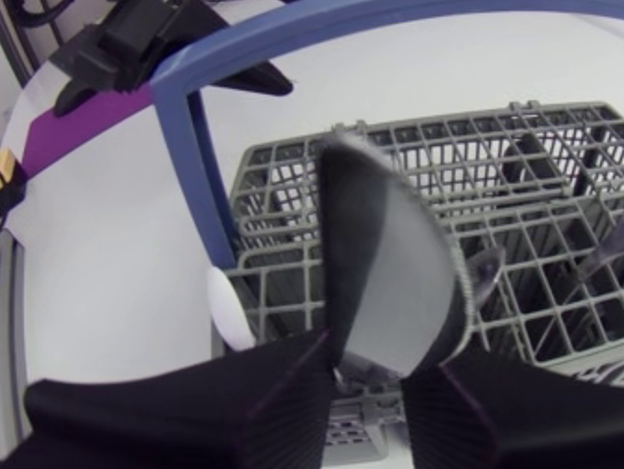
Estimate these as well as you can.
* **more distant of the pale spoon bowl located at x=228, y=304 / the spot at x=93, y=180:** The spot at x=93, y=180
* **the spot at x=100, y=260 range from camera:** 37.7 cm
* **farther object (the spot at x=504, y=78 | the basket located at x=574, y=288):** The spot at x=504, y=78
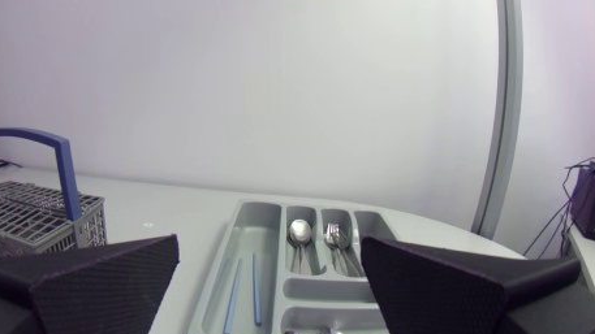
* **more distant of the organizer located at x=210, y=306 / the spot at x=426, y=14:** The spot at x=426, y=14
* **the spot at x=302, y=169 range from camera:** 81.6 cm
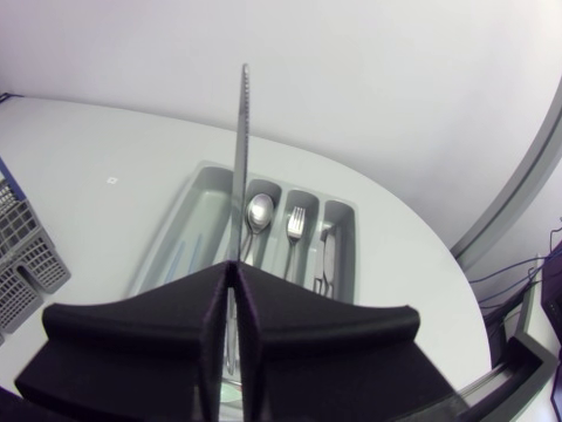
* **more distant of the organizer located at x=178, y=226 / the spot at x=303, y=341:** The organizer located at x=178, y=226
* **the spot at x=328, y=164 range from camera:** 62.5 cm
